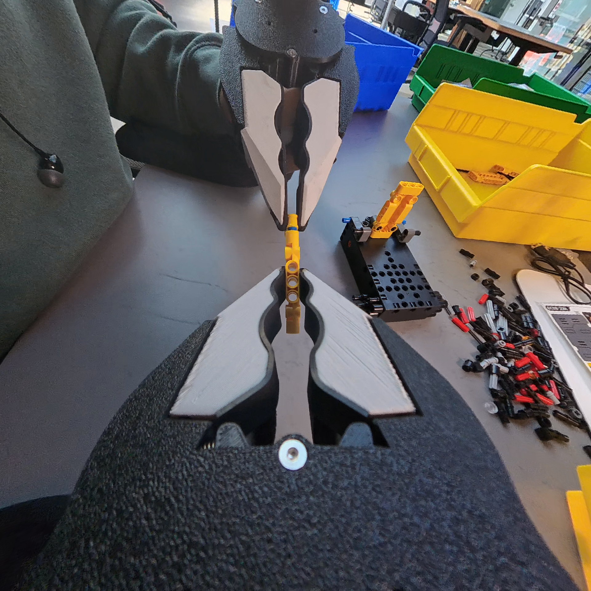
<question>Would you say the spot at (298, 228) or the spot at (513, 5) is farther from the camera? Tell me briefly.</question>
<answer>The spot at (513, 5) is the farther one.</answer>
<question>From the camera, how far is the spot at (54, 526)? Tell me briefly.</question>
<answer>I'd estimate 4.2 inches.</answer>
<question>Could you check if the spot at (258, 293) is closer to the camera than 10 inches?</question>
<answer>yes</answer>
<question>Please give distance of the spot at (298, 228) from the spot at (54, 526). Tell me briefly.</question>
<answer>About 7.2 inches.</answer>
<question>Of the spot at (156, 43) and the spot at (327, 412), which one is farther from the camera? Tell me briefly.</question>
<answer>I'd go with the spot at (156, 43).</answer>
